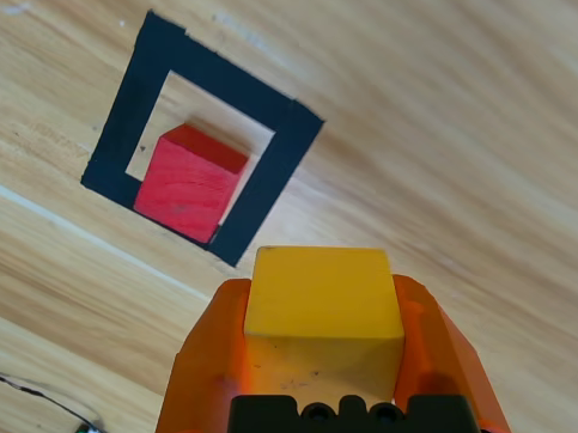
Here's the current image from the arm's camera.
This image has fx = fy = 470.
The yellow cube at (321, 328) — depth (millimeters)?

The depth is 120 millimeters.

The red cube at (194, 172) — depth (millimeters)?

The depth is 220 millimeters.

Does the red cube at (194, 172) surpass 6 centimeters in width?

no

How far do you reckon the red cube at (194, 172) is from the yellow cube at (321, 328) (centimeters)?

12.9 centimeters

